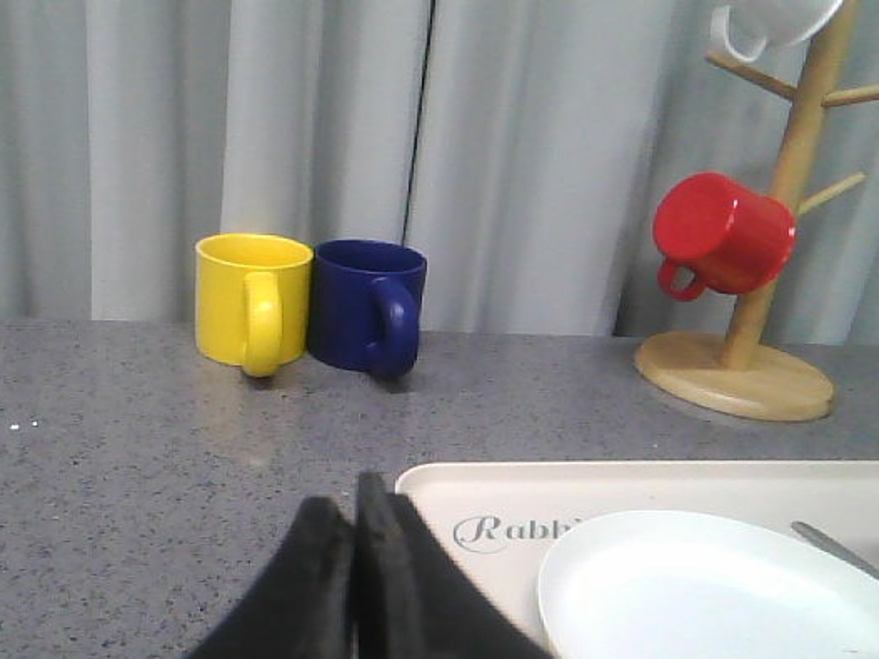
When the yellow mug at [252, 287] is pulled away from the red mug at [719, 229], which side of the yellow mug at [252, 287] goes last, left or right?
right
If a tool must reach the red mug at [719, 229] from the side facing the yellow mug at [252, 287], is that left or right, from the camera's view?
left
